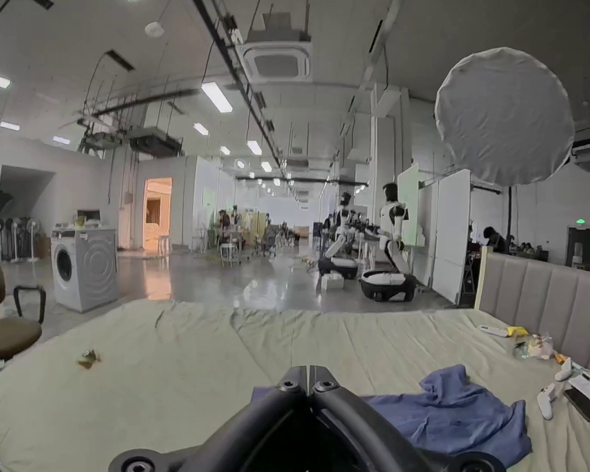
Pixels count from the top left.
From the viewpoint of this photo, pixel (x=272, y=271) is 4.91 m away.
Seen from the camera, pixel (x=478, y=341) lies at a depth of 0.75 m.
From the look of it, pixel (x=402, y=119) is 5.89 m from the camera.
The distance between the lens and pixel (x=327, y=140) is 8.14 m.
